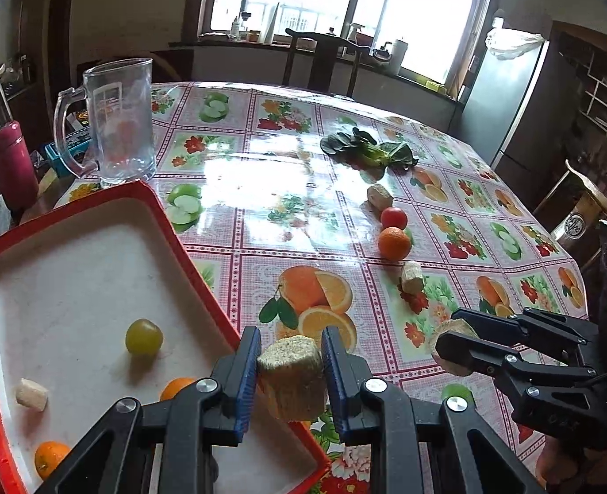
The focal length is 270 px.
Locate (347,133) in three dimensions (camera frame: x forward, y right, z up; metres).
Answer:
(0.471, 0.082, 0.211)

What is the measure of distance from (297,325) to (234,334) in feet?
0.20

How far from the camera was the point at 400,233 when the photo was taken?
26.9cm

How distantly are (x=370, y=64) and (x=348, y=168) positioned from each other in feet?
4.65

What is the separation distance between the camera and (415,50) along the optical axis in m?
1.36

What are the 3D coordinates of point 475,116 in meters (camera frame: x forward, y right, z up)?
(1.389, 1.141, 0.872)

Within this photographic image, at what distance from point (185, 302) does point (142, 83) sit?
232 millimetres

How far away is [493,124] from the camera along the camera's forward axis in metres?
1.24

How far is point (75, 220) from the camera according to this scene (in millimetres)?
204

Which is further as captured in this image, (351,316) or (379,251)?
(379,251)

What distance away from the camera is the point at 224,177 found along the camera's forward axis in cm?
32.4

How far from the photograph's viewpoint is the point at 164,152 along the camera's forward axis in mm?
340

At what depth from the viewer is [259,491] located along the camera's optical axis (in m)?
0.11

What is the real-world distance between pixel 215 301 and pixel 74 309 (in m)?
0.13

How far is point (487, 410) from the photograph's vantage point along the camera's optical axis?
177mm

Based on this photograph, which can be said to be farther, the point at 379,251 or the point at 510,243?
the point at 510,243

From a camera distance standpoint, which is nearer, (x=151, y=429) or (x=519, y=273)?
(x=151, y=429)

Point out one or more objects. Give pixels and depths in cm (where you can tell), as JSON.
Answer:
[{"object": "beige cut chunk", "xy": [293, 383], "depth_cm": 10.2}, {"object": "clear glass mug", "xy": [120, 121]}, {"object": "green grape", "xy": [143, 336], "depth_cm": 14.5}, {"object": "fridge", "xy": [512, 101]}, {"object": "red flask", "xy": [13, 168]}, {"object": "red-rimmed white tray", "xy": [82, 247], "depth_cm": 19.8}]
